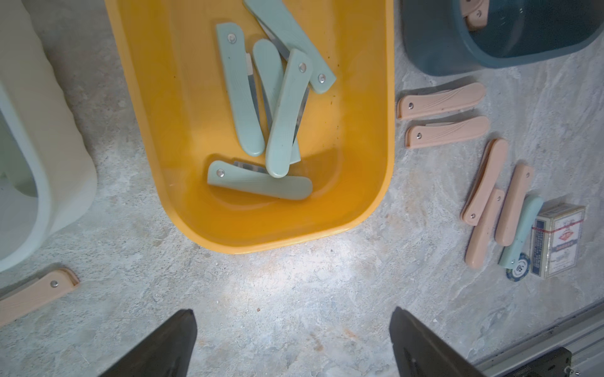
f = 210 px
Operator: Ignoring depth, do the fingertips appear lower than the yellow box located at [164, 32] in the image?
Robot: Yes.
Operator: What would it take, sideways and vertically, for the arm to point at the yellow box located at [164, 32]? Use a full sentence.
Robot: To aim the arm at the yellow box located at [164, 32], jog it 98 mm left and 120 mm up.
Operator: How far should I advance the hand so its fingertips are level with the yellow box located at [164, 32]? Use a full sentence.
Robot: The axial distance from the jaws to the yellow box located at [164, 32] is 133 mm.
